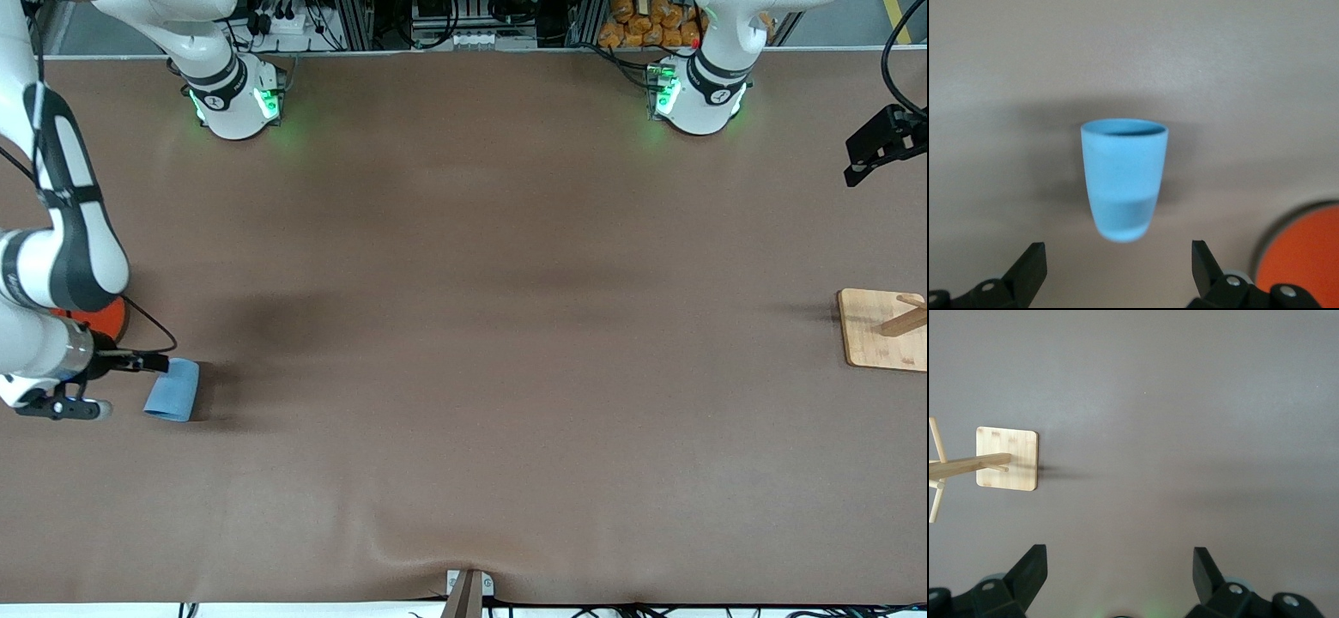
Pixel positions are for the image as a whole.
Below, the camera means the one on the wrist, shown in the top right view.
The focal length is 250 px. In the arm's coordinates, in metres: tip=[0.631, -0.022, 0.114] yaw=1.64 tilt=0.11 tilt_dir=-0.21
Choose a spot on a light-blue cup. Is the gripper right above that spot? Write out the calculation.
Light-blue cup: at (1122, 180)
Spot straight below the gripper: (1124, 207)
Offset right in the picture ≈ -0.001 m
Offset up in the picture ≈ 0.026 m
Picture right, in the arm's axes = (cos(yaw), sin(yaw)) = (cos(1.64), sin(1.64)) = (-0.069, 0.998)
Picture up, in the arm's axes = (-sin(yaw), cos(yaw)) = (-0.998, -0.069)
Move = offset right × picture right + offset up × picture up = -0.001 × (-0.069, 0.998) + 0.026 × (-0.998, -0.069) = (-0.026, -0.003) m
New position = tip + move = (0.631, -0.022) + (-0.026, -0.003) = (0.605, -0.025) m
Length of the move = √((-0.026)² + (-0.003)²) = 0.026 m
Lined up (within 0.02 m)? 0.026 ≥ 0.02, so no
